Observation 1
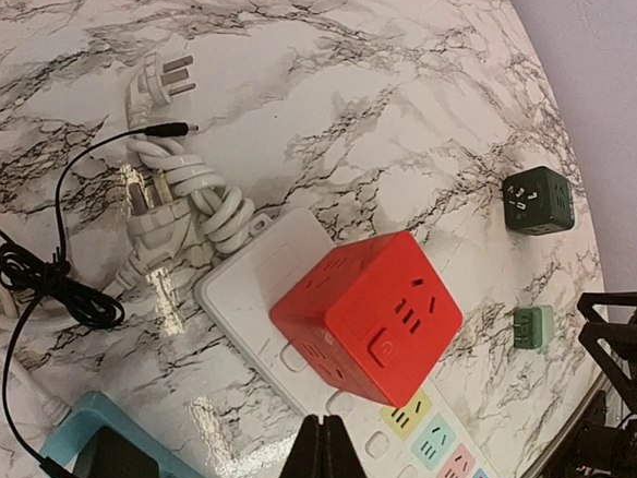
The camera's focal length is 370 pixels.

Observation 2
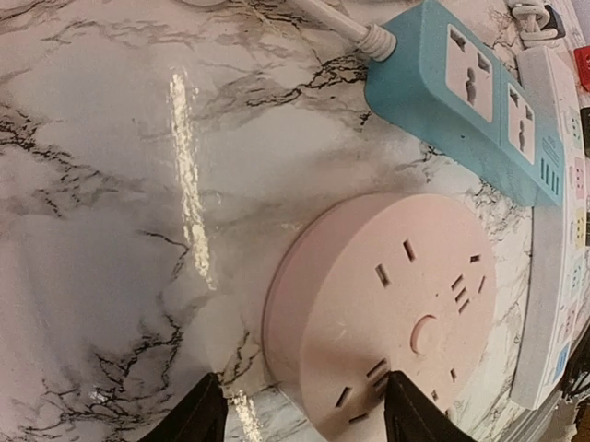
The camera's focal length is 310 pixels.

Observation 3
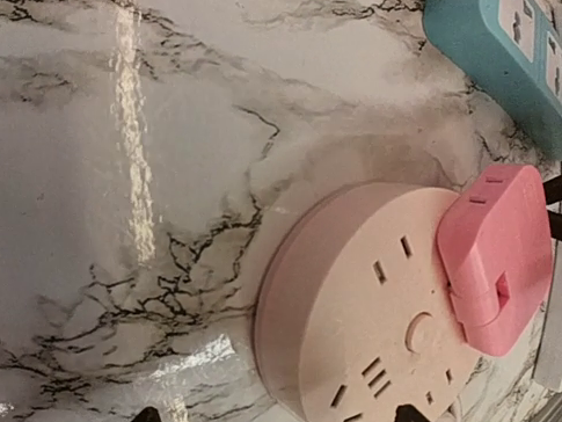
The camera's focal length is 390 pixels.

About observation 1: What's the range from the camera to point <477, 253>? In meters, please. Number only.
0.312
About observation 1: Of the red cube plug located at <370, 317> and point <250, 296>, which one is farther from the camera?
point <250, 296>
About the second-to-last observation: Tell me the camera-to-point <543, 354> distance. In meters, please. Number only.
0.181
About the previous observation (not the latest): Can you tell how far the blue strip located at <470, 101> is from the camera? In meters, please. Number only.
0.104
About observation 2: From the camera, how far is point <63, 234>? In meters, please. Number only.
0.074
